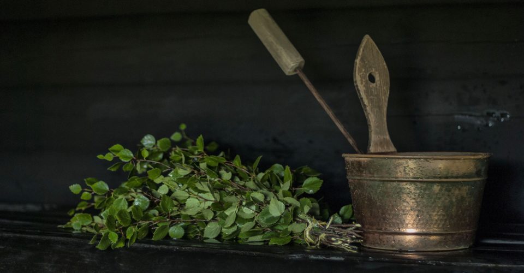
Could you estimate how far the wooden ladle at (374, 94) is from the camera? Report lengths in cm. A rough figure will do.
159 cm
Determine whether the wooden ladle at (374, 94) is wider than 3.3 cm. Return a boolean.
True
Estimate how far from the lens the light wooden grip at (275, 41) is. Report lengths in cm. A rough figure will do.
166 cm
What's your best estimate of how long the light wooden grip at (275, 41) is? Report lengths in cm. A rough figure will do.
14 cm
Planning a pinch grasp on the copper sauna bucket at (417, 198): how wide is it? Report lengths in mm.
225 mm
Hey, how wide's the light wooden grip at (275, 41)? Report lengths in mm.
44 mm
